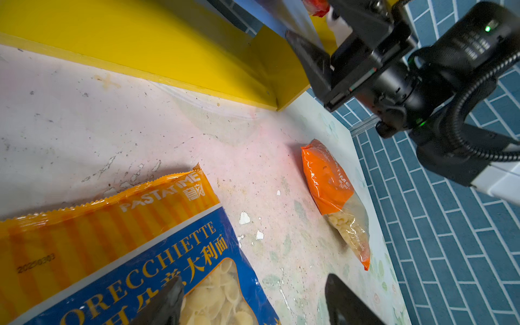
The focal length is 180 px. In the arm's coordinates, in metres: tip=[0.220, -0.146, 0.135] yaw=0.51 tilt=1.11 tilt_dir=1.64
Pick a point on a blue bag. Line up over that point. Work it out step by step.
Blue bag: pixel (140, 267)
Where the gripper would land: (164, 282)
Error right in the picture ≈ -0.034 m
Error up in the picture ≈ 0.010 m
Picture right, in the arm's axes = (cos(yaw), sin(yaw)) = (cos(0.51), sin(0.51)) = (0.873, 0.488)
Picture up, in the arm's axes = (-sin(yaw), cos(yaw)) = (-0.488, 0.873)
Move = error right * picture right + error up * picture up = -0.034 * (0.873, 0.488) + 0.010 * (-0.488, 0.873) = (-0.035, -0.008) m
Target = tip + move = (0.220, -0.146) + (-0.035, -0.008) = (0.185, -0.154) m
Length of the move = sqrt((-0.035)^2 + (-0.008)^2) = 0.036 m
Lined up already (within 0.02 m)? 0.036 >= 0.02, so no
